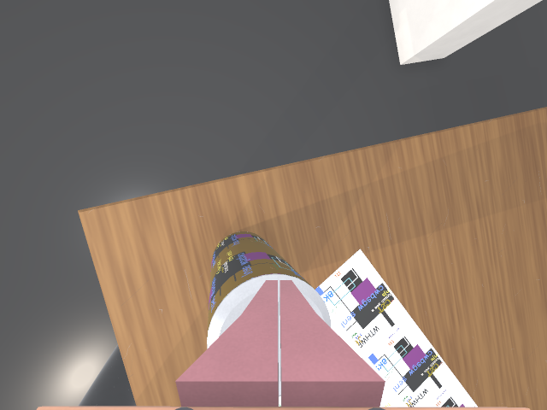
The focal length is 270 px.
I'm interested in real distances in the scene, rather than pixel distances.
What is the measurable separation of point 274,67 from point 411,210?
0.874 metres

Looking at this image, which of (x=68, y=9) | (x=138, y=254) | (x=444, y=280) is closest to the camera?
(x=138, y=254)

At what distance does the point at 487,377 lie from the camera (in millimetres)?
304

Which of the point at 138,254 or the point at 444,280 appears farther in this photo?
the point at 444,280

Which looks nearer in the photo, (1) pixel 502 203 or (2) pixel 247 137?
(1) pixel 502 203

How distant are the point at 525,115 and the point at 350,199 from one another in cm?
22.6

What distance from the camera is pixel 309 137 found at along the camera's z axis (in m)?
1.016

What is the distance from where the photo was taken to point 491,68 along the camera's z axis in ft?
3.845

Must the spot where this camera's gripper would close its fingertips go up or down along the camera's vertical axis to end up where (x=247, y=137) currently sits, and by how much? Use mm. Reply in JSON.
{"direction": "up", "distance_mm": 274}

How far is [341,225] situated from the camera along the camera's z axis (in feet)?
0.848

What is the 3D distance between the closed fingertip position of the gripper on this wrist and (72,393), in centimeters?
118.3

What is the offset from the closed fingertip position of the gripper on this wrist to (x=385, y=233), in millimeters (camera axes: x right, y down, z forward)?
(109, -4, 170)

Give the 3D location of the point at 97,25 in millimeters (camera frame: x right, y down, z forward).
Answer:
(-553, -566, 854)

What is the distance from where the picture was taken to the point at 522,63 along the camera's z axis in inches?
47.44

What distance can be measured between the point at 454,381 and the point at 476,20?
3.268 feet

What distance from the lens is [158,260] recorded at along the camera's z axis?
22.6cm

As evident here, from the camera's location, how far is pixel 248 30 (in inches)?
37.43

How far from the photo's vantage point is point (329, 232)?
10.09 inches

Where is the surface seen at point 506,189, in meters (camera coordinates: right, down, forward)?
(0.255, -0.017, 0.297)

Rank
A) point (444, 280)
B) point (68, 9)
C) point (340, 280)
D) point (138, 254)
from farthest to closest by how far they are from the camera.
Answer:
point (68, 9) > point (444, 280) > point (340, 280) > point (138, 254)

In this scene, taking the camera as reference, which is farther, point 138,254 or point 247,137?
point 247,137

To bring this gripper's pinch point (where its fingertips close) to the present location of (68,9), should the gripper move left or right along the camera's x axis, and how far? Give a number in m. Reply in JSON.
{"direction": "left", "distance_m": 0.632}

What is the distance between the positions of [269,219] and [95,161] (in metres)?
0.859

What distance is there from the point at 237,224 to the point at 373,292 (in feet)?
0.496

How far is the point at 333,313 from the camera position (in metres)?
0.261

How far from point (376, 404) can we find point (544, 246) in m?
0.389

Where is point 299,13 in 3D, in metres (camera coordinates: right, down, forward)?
(0.095, -0.697, 0.986)
